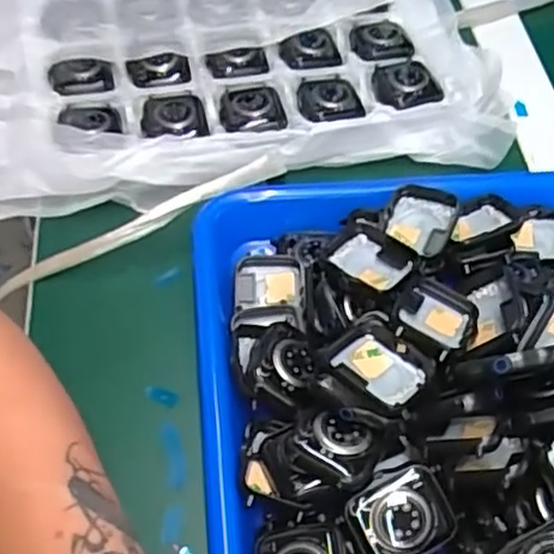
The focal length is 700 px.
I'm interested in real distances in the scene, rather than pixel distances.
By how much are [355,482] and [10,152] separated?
29.1 centimetres

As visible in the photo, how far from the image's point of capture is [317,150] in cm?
43.3

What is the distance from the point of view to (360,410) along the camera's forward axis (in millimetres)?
286

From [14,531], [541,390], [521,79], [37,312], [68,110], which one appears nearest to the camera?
[14,531]

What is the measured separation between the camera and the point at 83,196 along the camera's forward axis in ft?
1.35

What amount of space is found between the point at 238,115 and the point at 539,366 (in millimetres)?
251

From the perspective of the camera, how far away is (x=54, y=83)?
1.520ft

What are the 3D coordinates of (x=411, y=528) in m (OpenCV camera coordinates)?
(0.055, 0.103, 0.272)

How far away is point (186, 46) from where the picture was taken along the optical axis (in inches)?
19.28

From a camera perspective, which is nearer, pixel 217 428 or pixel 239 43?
pixel 217 428

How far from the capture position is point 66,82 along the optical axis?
0.46m

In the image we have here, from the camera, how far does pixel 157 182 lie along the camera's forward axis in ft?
1.36

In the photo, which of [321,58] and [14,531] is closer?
[14,531]

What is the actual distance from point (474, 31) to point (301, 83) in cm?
16.8

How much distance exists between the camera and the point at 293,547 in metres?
0.27

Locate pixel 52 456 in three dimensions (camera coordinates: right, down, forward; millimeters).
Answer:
(-79, 64, 243)

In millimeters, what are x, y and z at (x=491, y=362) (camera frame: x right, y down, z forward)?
(88, 36, 283)

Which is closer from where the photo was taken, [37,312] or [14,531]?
[14,531]

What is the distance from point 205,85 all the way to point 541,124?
0.33 metres

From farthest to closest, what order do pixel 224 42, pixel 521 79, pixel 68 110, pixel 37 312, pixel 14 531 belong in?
pixel 521 79
pixel 224 42
pixel 68 110
pixel 37 312
pixel 14 531

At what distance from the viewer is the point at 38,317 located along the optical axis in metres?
0.40

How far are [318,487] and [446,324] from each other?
10.4 centimetres

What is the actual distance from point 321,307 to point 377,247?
43 mm
